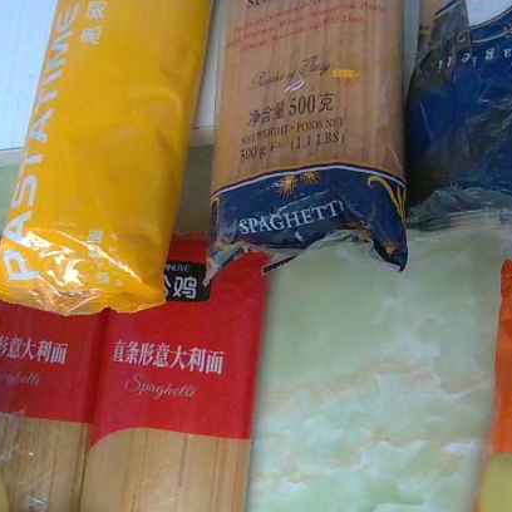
If the photo were cut along a vertical line running between the windowed spaghetti pack at (309, 116) and the dark blue Moli Pasta pack at (510, 131), which piece would hold the windowed spaghetti pack at (309, 116), the left or right one?
a: right b: left
Answer: b
Suppose the yellow pack at (83, 250) got nudged directly away from the dark blue Moli Pasta pack at (510, 131). Would it move to the right or left in the image?
a: right b: left
Answer: b
Turning the photo 90 degrees so its right edge becomes the bottom, would the yellow pack at (83, 250) be below or above the gripper?
a: below b: above
Answer: b
If the picture loses rows of pixels from its bottom, does the dark blue Moli Pasta pack at (510, 131) outlast the yellow pack at (83, 250)?
a: no b: yes
Answer: b
